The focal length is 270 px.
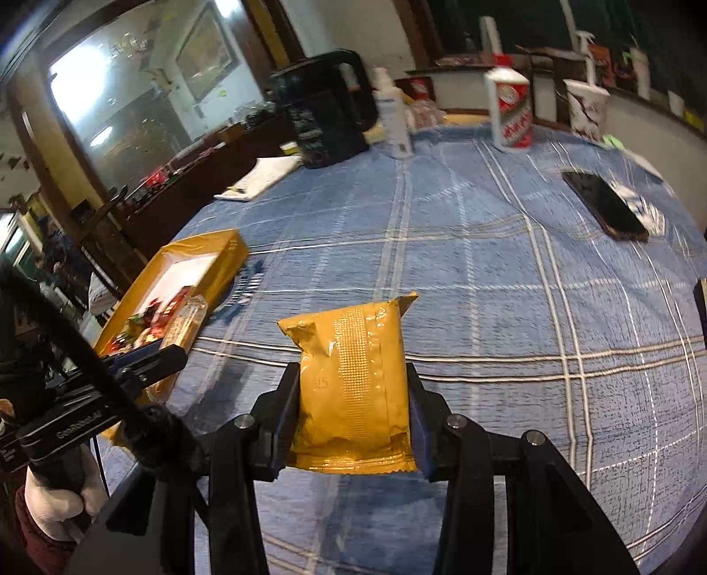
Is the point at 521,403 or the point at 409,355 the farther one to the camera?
the point at 409,355

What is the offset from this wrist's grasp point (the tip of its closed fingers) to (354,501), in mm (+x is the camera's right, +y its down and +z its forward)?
(1, 88, 4)

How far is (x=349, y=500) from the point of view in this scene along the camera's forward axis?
0.442 feet

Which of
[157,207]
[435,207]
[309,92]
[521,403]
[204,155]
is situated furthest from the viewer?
[204,155]

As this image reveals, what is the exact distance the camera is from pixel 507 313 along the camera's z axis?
0.186 meters

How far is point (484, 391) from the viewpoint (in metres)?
0.156

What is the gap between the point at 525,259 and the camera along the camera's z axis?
0.212 metres

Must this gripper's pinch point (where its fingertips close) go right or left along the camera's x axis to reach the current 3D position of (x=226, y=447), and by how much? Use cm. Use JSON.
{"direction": "left", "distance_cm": 3.6}

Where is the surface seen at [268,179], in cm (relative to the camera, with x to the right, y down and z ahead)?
(-18.5, -26.8, 55.4)

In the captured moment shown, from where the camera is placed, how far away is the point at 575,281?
178 millimetres

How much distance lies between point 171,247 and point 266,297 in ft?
0.918

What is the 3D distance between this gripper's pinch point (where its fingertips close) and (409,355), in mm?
75

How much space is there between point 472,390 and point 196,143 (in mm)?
1783

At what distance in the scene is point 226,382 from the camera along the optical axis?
222mm

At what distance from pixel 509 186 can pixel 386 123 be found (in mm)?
230

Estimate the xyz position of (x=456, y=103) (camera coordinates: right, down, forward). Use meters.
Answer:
(0.573, -1.056, 1.114)

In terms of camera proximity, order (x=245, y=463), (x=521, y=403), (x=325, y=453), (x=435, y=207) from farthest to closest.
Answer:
(x=435, y=207) > (x=521, y=403) > (x=325, y=453) > (x=245, y=463)

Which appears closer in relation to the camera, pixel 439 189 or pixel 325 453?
pixel 325 453

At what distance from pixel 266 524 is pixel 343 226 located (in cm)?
31.7

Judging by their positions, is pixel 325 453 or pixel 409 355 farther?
pixel 409 355

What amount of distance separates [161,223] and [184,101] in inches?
29.48

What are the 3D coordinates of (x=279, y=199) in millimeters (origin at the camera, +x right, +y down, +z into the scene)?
(-129, -181, 461)

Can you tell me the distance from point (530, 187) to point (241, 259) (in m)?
0.396

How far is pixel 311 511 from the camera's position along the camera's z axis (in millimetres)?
134

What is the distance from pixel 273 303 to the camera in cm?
27.5

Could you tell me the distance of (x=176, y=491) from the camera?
0.049 m

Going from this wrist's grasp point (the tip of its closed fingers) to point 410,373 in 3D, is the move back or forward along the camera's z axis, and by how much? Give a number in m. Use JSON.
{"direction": "back", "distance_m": 0.022}
